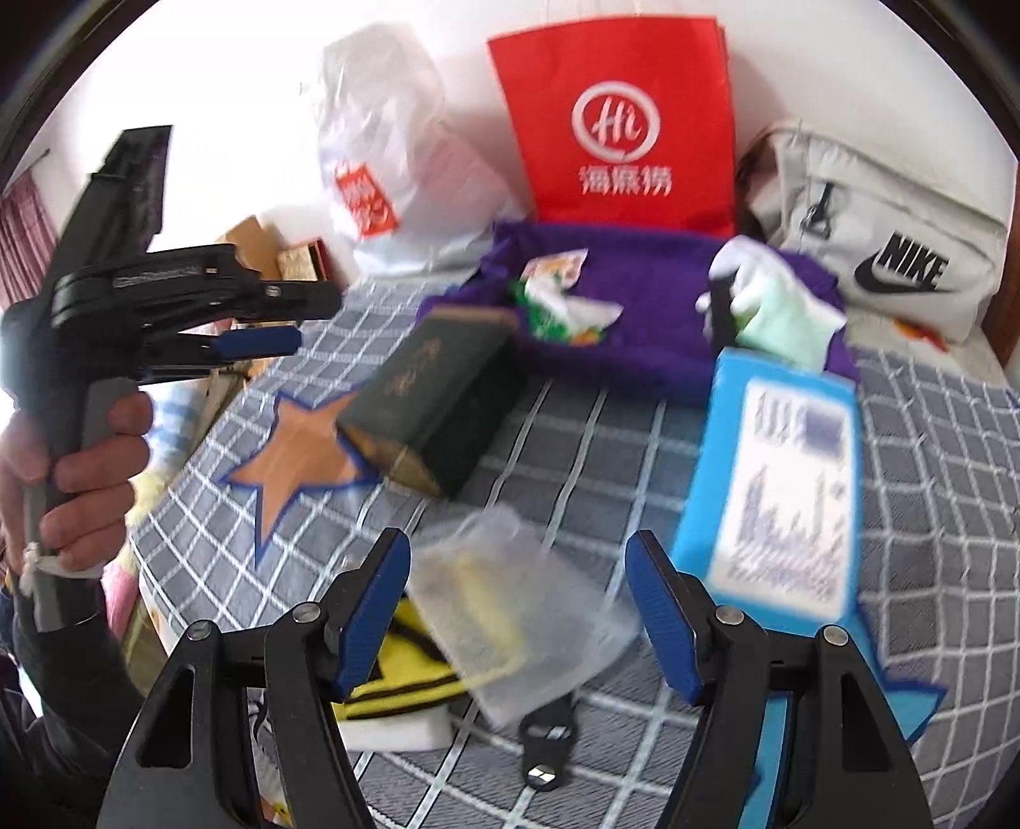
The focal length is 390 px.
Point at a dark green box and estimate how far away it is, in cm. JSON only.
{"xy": [433, 395], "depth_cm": 22.0}
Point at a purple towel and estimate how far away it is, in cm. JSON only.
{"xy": [637, 300], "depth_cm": 33.1}
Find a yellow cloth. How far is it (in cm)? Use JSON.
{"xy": [408, 676], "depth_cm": 14.6}
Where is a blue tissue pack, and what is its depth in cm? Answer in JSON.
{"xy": [784, 484], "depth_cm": 14.3}
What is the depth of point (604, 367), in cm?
25.5
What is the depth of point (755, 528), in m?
0.136
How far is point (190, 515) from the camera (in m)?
0.286
